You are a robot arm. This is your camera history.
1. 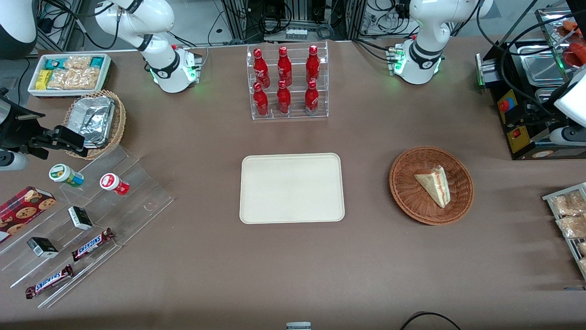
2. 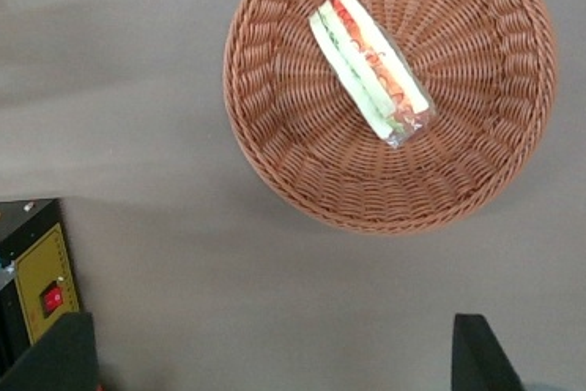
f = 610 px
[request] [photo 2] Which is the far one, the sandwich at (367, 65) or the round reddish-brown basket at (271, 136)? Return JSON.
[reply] {"result": "round reddish-brown basket"}
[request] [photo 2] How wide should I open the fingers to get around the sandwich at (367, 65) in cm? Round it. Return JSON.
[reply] {"result_cm": 5}
